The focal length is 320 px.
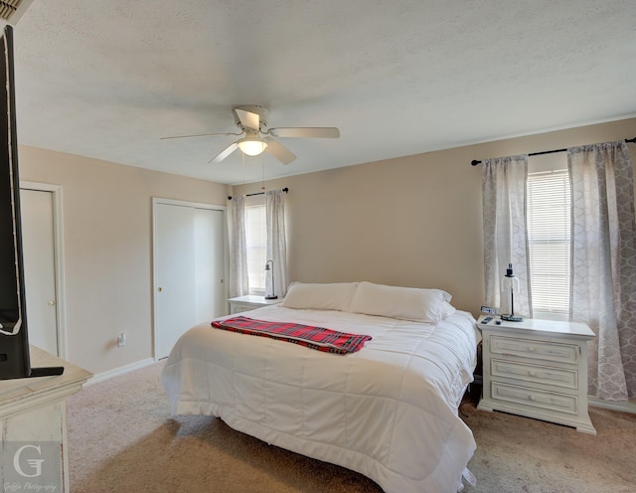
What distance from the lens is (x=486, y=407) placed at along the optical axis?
2.74 m

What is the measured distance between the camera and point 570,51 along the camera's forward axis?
1.75 m

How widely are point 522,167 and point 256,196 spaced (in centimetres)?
343

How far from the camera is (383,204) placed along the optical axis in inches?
151

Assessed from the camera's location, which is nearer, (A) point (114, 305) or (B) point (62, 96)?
(B) point (62, 96)

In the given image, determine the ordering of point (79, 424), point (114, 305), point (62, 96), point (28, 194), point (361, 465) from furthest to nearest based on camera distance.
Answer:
point (114, 305) > point (28, 194) > point (79, 424) > point (62, 96) > point (361, 465)

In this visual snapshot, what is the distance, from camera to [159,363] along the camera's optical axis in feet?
13.2

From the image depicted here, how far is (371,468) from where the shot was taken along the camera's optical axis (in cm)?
171

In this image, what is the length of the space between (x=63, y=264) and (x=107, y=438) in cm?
185

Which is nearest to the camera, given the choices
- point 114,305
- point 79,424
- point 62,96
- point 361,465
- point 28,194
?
point 361,465

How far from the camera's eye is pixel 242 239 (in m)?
4.97

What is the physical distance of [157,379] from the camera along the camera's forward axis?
11.5 feet

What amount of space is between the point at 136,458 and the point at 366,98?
117 inches

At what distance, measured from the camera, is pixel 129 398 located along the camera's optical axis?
3074 mm

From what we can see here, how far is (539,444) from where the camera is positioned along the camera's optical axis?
2250 mm

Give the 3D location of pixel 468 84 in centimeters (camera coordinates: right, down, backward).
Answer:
(99, -106, -209)

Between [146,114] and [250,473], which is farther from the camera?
[146,114]

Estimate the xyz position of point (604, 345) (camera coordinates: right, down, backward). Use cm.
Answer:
(239, 82, -265)

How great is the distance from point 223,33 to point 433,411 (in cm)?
214

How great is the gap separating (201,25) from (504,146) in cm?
292

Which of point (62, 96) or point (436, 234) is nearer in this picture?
point (62, 96)

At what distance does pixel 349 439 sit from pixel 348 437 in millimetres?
11

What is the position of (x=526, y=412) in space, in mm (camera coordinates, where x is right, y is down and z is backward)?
(1709, 1367, -2611)
